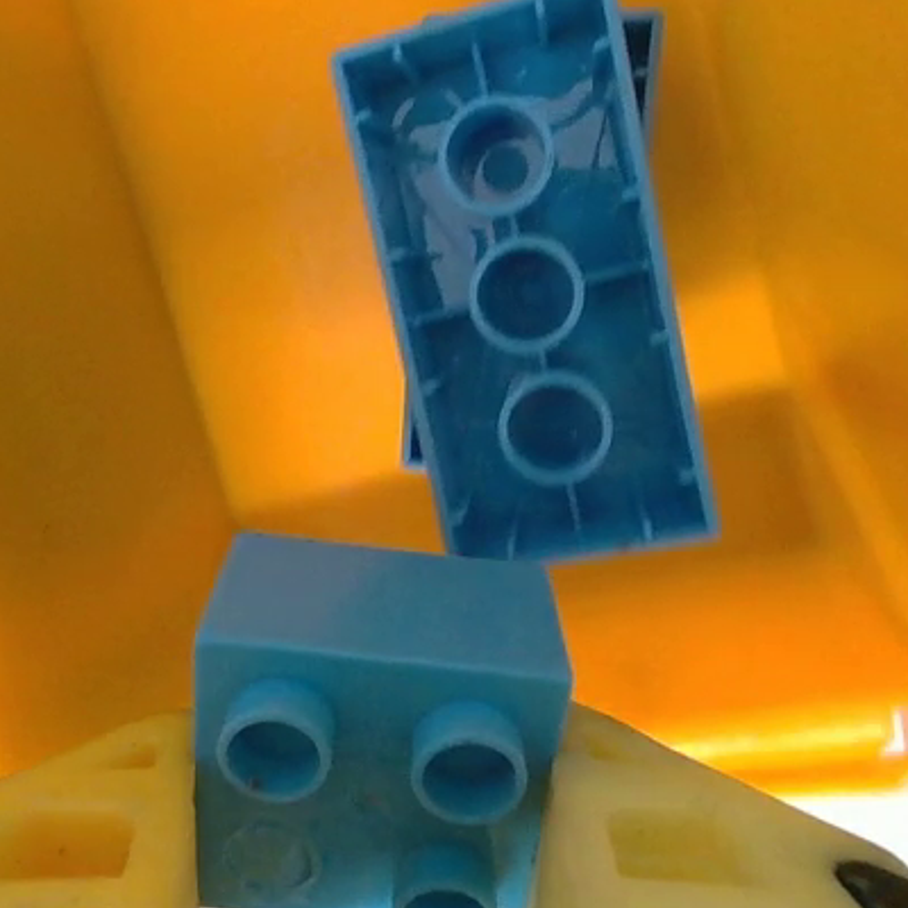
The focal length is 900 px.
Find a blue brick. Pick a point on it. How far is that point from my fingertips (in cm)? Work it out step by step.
Where the fingertips would meet: pixel (367, 761), depth ≈ 9.4 cm
Blue brick: pixel (387, 691), depth ≈ 7.3 cm
Forward = object depth − fingertip depth = 7.3 − 9.4 = -2.1 cm
Right of the fingertips ≈ 0.1 cm
Down from the fingertips ≈ -1.3 cm
Distance = √(forward² + right² + down²) = √((-2.1)² + 0.1² + (-1.3)²) = 2.5 cm
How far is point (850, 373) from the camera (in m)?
0.11
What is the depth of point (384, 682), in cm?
7.3
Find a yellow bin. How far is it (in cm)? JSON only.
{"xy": [19, 153], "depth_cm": 13.1}
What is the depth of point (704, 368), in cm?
14.2
